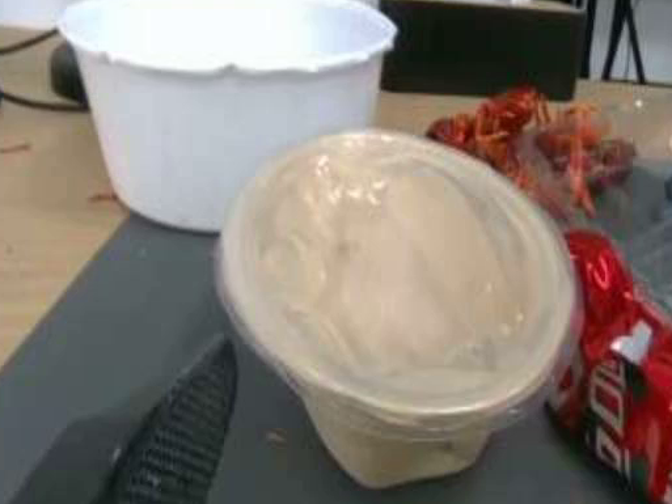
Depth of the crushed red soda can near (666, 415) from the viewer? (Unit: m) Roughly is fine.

approx. 0.23 m

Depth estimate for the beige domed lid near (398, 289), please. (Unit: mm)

approx. 298 mm

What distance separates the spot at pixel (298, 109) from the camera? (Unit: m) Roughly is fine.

approx. 0.40 m

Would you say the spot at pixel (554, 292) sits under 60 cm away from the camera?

yes

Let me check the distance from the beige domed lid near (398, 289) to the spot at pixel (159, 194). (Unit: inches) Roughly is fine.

approx. 8 in

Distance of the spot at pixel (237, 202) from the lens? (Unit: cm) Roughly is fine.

approx. 30 cm

